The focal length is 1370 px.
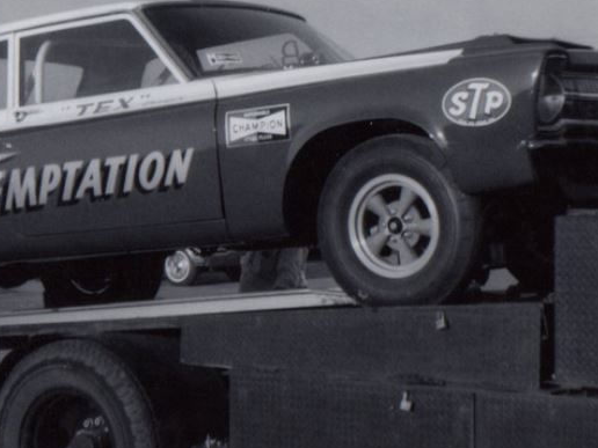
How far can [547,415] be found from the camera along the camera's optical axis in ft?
14.3

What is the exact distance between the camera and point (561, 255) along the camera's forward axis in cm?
440

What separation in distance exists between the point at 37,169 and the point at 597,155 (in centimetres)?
251

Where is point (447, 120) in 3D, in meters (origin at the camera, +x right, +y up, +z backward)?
(0.54, 0.37, -5.03)

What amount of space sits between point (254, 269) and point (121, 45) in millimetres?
3087

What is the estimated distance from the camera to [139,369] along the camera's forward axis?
5.47m

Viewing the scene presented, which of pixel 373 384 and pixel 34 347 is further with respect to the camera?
pixel 34 347

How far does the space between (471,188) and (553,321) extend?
665mm

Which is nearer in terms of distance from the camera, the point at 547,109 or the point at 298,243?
the point at 547,109

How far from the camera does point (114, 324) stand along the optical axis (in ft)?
18.7

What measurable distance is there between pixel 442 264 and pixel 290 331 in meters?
0.61

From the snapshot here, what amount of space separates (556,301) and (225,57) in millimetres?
2346

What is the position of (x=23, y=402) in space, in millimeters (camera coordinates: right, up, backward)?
(-1180, -767, -5822)

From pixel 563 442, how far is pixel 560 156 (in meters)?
1.16

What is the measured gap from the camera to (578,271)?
436 cm

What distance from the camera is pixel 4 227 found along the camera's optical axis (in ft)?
20.7

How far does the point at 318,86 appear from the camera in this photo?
541 cm

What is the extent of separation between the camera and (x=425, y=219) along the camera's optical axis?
203 inches

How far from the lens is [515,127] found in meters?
4.91

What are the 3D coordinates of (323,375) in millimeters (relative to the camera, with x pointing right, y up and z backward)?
(89, -550, -4996)

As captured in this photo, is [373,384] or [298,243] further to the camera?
[298,243]
